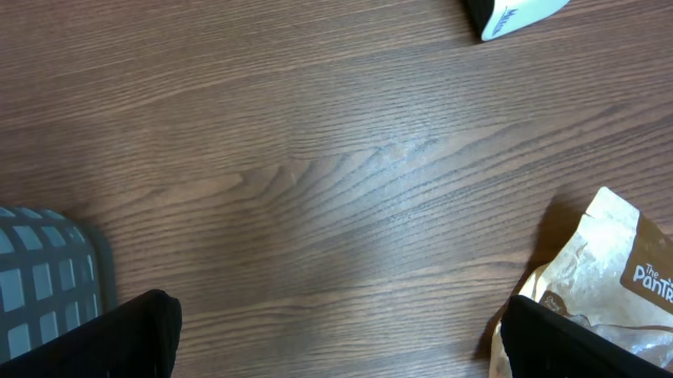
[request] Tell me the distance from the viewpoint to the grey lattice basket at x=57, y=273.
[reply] 23.2 cm
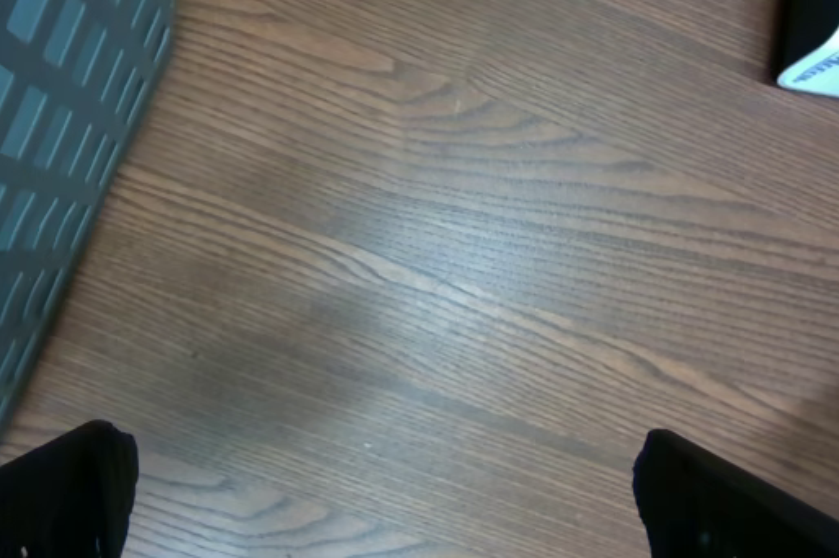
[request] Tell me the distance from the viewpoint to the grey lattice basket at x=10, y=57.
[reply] 16.7 cm
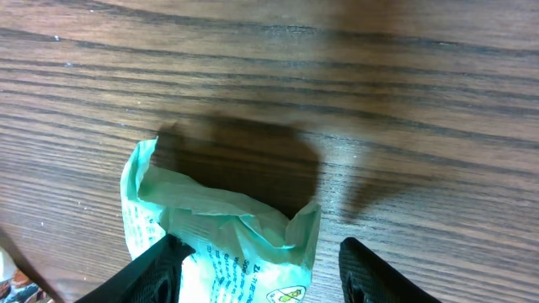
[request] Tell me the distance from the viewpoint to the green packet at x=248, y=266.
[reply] 8.4 cm
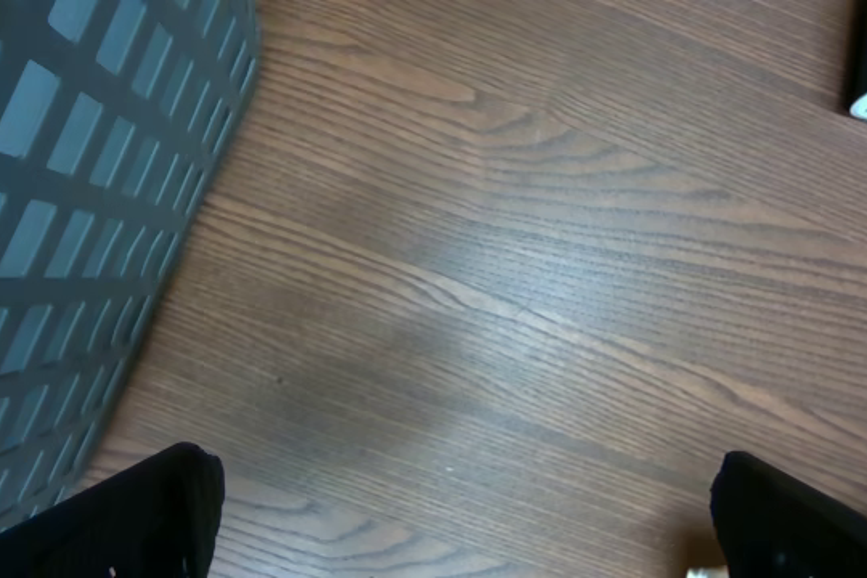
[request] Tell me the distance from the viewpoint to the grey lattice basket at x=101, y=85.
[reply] 16.8 cm
